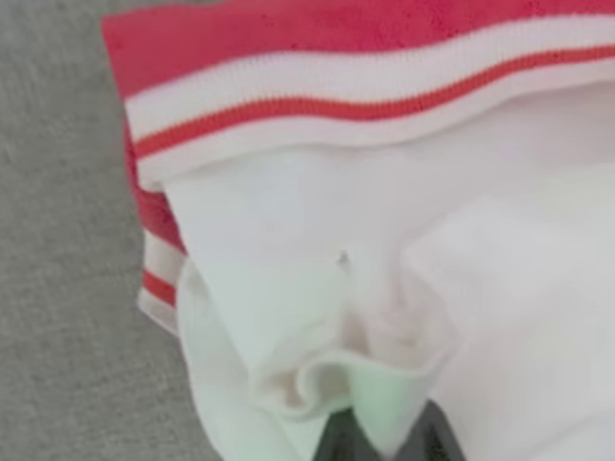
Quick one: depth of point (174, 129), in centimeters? 14.3 cm.
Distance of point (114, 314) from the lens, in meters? 0.180 m.
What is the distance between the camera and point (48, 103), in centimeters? 17.8 cm.
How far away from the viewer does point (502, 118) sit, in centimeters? 14.5 cm.
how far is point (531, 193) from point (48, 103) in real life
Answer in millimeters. 107 mm.
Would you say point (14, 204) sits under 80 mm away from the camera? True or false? False.
